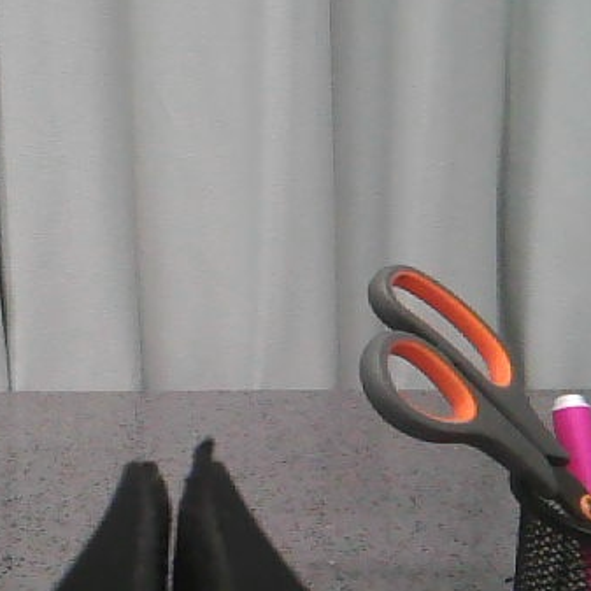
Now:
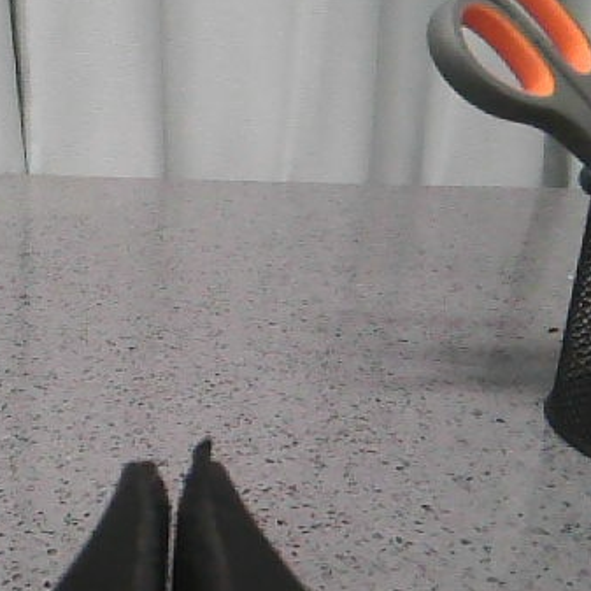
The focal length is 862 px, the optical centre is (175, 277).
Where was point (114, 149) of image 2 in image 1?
[94, 366]
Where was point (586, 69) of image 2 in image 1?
[505, 381]
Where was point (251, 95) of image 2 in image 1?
[222, 310]
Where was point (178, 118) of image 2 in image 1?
[153, 331]
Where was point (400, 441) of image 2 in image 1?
out of view
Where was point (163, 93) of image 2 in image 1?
[139, 311]
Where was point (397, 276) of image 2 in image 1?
[363, 513]
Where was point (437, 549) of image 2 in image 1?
out of view
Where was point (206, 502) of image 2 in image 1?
on the gripper
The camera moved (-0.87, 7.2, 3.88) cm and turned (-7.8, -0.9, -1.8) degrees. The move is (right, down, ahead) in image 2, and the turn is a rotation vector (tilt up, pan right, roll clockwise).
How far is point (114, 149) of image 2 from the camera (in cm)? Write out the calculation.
Same point in image 1: (94, 366)
Lens distortion: small
With the camera's turn undone = (94, 366) rotated by (7.8, 0.9, 1.8) degrees = (107, 246)
Disparity in y = 246 - 149 = 97 px
Pixels from centre = 246 - 277 = -31 px
Depth = (focal length * move down - pixels from centre * move ahead) / disparity = (862 * 7.2 - (-31) * 3.88) / 97 = (6206.4 - (-120.28)) / 97 = 6326.68 / 97 = 65.2 cm
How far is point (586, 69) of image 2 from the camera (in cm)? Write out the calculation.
Same point in image 1: (505, 381)
Lens distortion: small
With the camera's turn undone = (505, 381) rotated by (7.8, 0.9, 1.8) degrees = (516, 274)
Disparity in y = 274 - 69 = 205 px
Pixels from centre = 274 - 277 = -3 px
Depth = (focal length * move down - pixels from centre * move ahead) / disparity = (862 * 7.2 - (-3) * 3.88) / 205 = (6206.4 - (-11.64)) / 205 = 6218.04 / 205 = 30.3 cm
